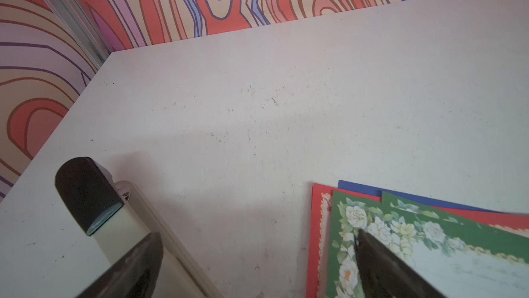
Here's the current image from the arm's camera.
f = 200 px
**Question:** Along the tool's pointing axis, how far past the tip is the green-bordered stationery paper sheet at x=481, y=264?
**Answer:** Around 1.7 centimeters to go.

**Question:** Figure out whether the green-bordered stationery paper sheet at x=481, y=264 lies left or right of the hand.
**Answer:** Right for the green-bordered stationery paper sheet at x=481, y=264.

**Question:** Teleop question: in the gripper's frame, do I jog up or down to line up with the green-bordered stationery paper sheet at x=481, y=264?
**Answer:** It's down in the gripper's frame.

